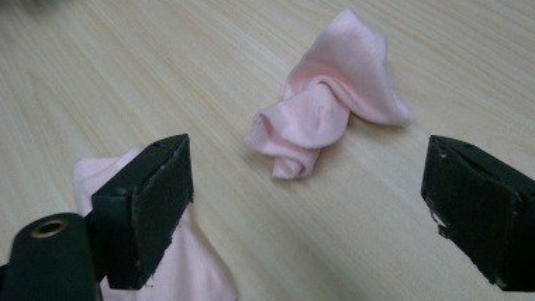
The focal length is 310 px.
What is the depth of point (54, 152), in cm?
20.0
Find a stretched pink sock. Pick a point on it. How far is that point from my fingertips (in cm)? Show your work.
Where the fingertips would meet: at (305, 149), depth: about 11.2 cm
Stretched pink sock: at (338, 83), depth: about 18.5 cm
Ahead = object depth - fingertip depth = 18.5 - 11.2 = 7.3 cm
Right of the fingertips: about 2.6 cm
Down from the fingertips: about -3.6 cm
Straight-line distance = sqrt(ahead^2 + right^2 + down^2) = sqrt(7.3^2 + 2.6^2 + (-3.6)^2) = 8.5 cm
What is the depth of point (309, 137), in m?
0.170
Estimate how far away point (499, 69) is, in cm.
21.0
